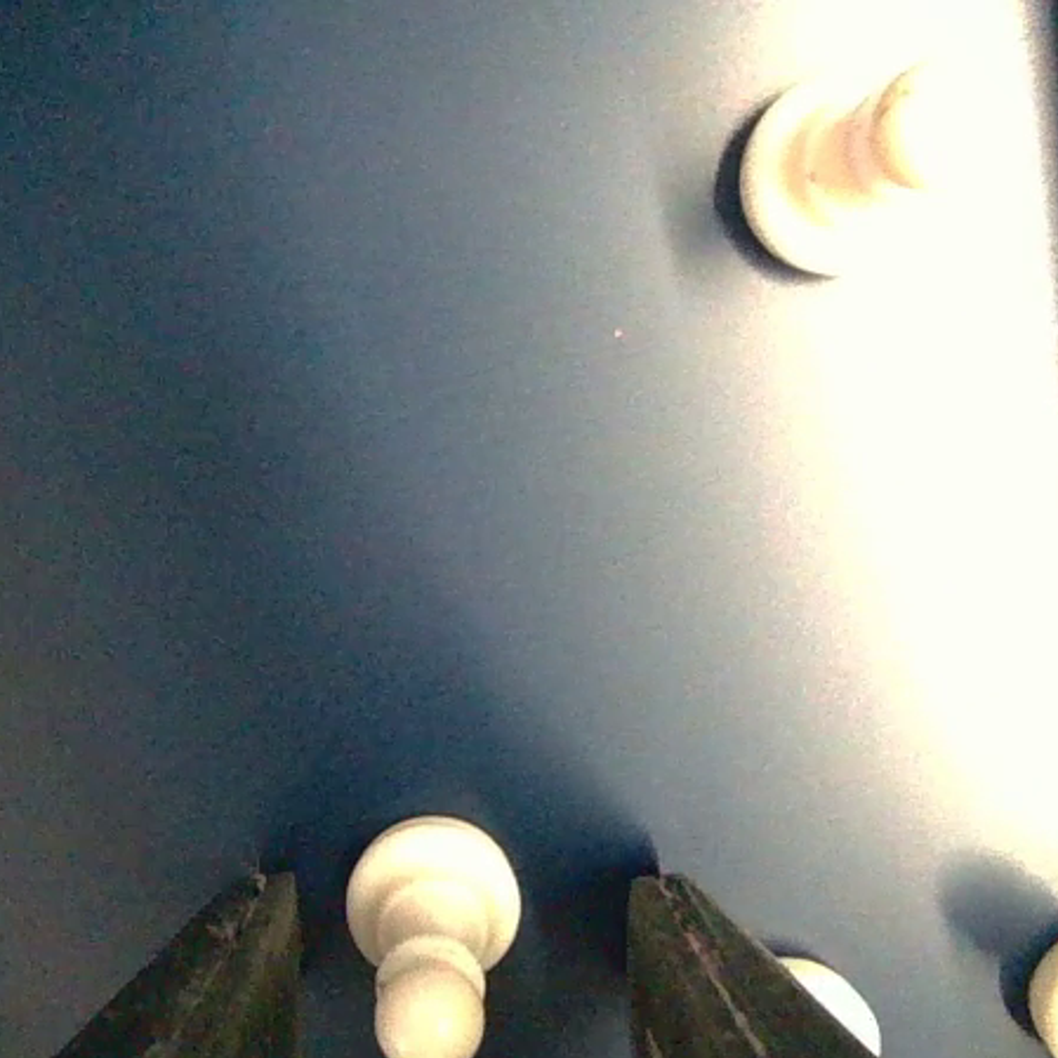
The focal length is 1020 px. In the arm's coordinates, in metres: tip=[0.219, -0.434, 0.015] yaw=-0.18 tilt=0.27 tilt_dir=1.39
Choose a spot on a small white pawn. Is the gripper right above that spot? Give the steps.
Small white pawn: at (434, 894)
Going straight down, the gripper lands at: (462, 931)
Gap right in the picture ≈ -0.002 m
Gap up in the picture ≈ 0.008 m
Picture right, in the arm's axes = (cos(yaw), sin(yaw)) = (cos(-0.18), sin(-0.18)) = (0.984, -0.179)
Picture up, in the arm's axes = (-sin(yaw), cos(yaw)) = (0.179, 0.984)
Move = gap right × picture right + gap up × picture up = -0.002 × (0.984, -0.179) + 0.008 × (0.179, 0.984) = (-0.001, 0.008) m
Target = tip + move = (0.219, -0.434) + (-0.001, 0.008) = (0.218, -0.426) m
Distance to move = √((-0.001)² + 0.008²) = 0.008 m
Lined up (within 0.02 m)? 0.008 < 0.02, so yes
